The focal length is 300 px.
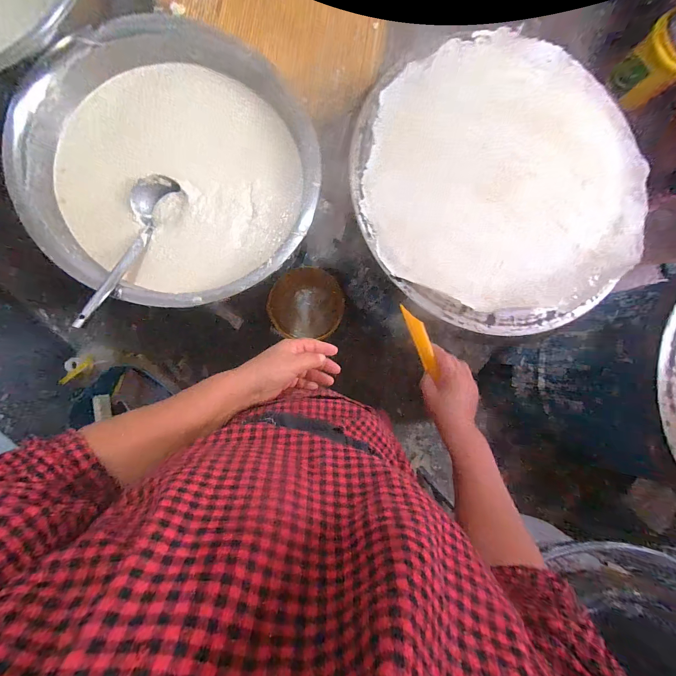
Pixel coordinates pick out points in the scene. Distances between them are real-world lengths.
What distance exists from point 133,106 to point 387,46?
653 millimetres

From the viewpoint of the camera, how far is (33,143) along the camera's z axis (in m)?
0.543

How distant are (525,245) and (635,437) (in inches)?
20.99

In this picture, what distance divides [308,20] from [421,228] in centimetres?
69.8

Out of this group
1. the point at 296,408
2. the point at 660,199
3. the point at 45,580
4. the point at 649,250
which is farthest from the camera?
the point at 649,250

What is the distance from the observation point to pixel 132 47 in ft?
1.955

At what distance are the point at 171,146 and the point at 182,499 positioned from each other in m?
0.702

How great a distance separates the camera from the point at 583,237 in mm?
613

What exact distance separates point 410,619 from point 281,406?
237mm

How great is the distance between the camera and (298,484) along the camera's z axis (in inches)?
8.04

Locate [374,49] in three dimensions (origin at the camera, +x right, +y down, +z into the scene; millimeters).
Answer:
(98, -767, 791)

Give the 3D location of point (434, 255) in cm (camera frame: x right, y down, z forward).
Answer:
(19.4, -16.6, 59.8)

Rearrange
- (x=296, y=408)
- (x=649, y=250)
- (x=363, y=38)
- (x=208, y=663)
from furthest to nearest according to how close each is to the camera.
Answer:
1. (x=649, y=250)
2. (x=363, y=38)
3. (x=296, y=408)
4. (x=208, y=663)

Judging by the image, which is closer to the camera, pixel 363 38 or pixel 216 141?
pixel 216 141

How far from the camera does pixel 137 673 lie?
0.104 metres

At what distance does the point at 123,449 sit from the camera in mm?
269

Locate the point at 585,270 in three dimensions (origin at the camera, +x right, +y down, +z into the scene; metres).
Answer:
(0.497, -0.136, 0.599)

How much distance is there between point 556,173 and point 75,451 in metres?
0.887

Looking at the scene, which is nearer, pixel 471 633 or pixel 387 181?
pixel 471 633

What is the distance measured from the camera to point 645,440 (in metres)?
0.671

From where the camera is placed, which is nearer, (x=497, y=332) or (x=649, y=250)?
(x=497, y=332)

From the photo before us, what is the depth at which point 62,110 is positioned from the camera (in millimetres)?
562

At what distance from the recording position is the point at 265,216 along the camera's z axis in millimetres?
629
